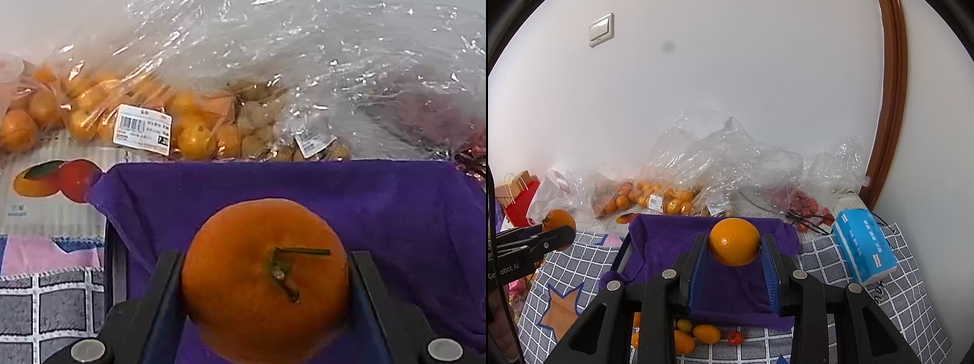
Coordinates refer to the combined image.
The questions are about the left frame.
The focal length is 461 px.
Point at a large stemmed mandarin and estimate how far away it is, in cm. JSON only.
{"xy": [265, 282], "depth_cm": 9.4}
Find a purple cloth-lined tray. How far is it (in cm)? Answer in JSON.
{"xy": [422, 219], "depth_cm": 41.0}
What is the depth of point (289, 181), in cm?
39.4
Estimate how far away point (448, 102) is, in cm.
40.3
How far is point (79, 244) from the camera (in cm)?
33.4
